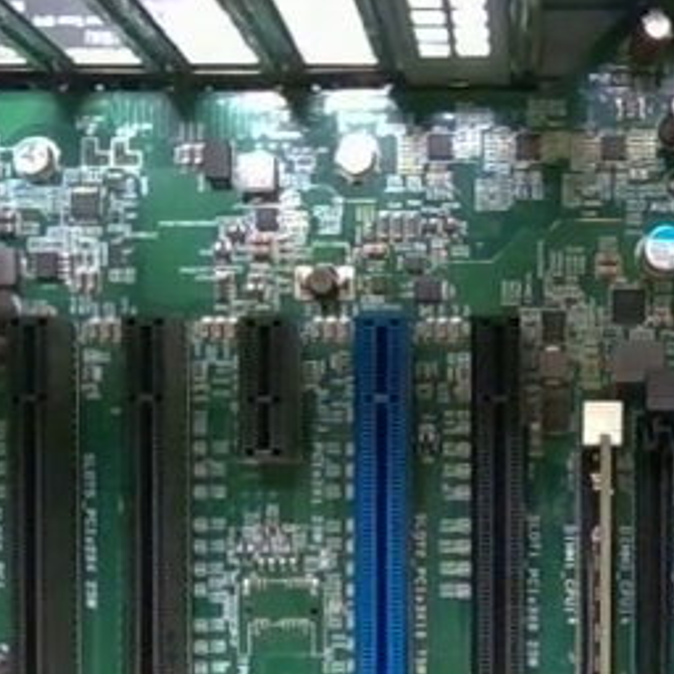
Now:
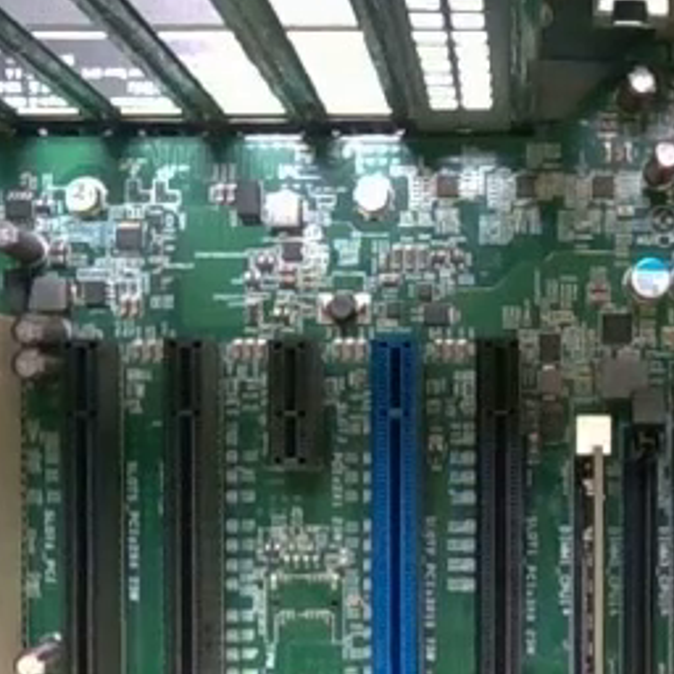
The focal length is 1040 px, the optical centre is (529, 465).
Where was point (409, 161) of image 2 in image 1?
[397, 119]
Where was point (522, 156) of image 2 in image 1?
[523, 113]
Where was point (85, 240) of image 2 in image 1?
[36, 207]
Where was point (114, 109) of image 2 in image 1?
[68, 59]
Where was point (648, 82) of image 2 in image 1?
[665, 28]
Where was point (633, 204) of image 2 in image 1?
[646, 166]
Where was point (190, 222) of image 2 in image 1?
[153, 186]
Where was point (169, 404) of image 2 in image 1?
[128, 388]
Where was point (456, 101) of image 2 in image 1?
[449, 47]
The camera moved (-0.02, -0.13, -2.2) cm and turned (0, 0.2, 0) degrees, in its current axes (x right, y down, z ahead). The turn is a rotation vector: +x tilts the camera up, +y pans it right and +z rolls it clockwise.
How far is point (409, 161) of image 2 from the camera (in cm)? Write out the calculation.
In image 1: (397, 119)
Lens distortion: small
Corrected for the turn = (397, 119) rotated by (0, -0.2, 0) degrees = (393, 119)
Shift in y = 119 - 161 = -42 px
Pixels from centre = 119 - 465 = -346 px
Depth = (focal length * move down - pixels from centre * move ahead) / shift = (1040 * (-0.13) - (-346) * (-2.2)) / (-42) = (-135.2 - 761.2) / (-42) = -896.4 / (-42) = 21.3 cm
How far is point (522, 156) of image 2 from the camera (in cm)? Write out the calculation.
In image 1: (523, 113)
Lens distortion: small
Corrected for the turn = (523, 113) rotated by (0, -0.2, 0) degrees = (519, 113)
Shift in y = 113 - 156 = -43 px
Pixels from centre = 113 - 465 = -352 px
Depth = (focal length * move down - pixels from centre * move ahead) / shift = (1040 * (-0.13) - (-352) * (-2.2)) / (-43) = (-135.2 - 774.4) / (-43) = -909.6 / (-43) = 21.2 cm
